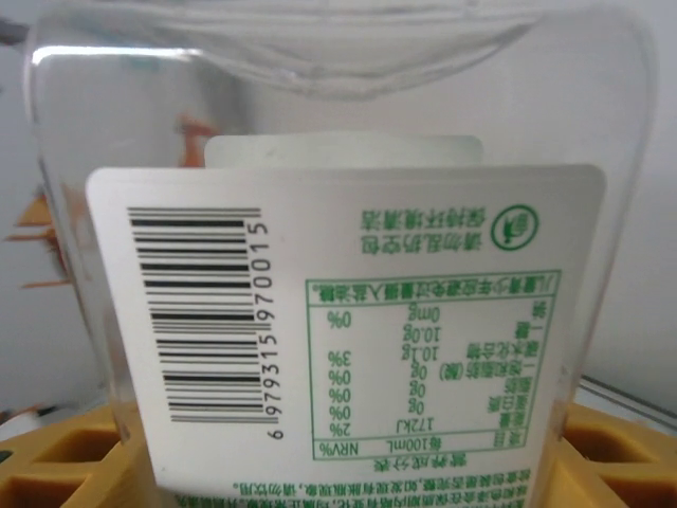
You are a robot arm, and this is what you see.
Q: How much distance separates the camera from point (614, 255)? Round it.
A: 52 cm
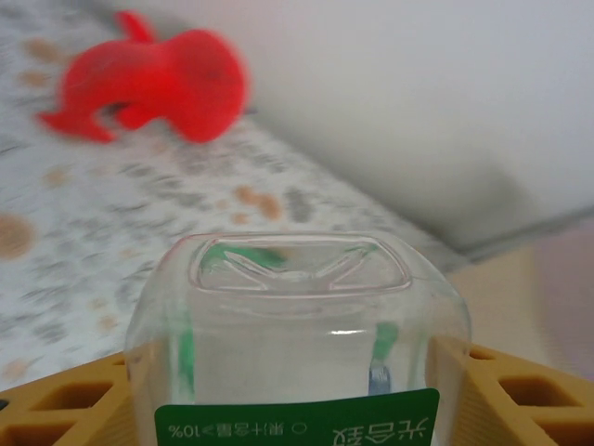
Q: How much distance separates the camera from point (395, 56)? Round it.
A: 50 cm
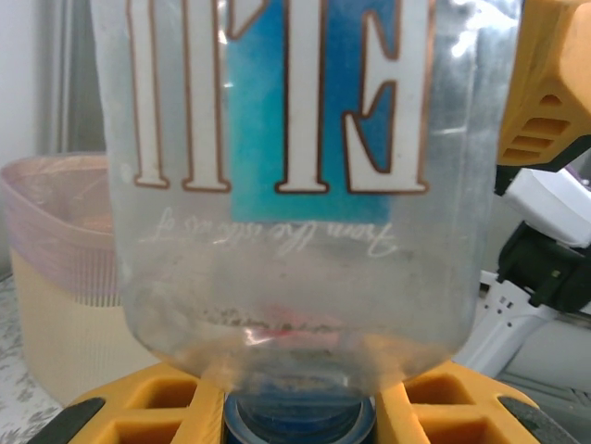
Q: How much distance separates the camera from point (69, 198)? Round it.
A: 55 cm
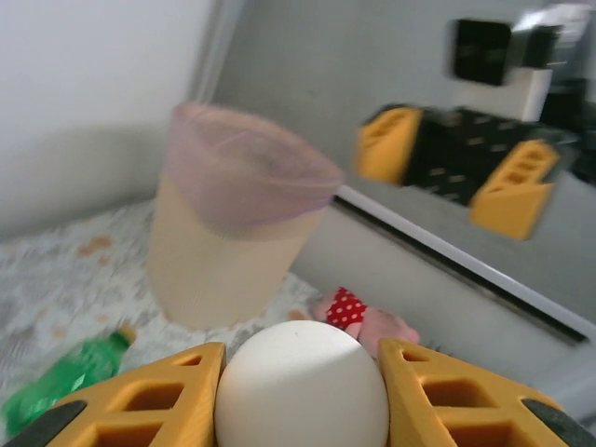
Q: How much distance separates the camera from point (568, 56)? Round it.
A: 27 cm
